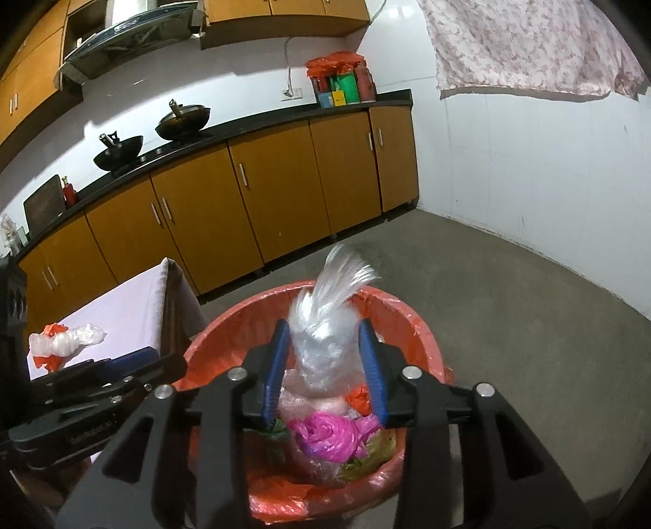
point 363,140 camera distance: 1256 millimeters
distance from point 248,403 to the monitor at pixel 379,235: No monitor in this image
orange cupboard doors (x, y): 277,195
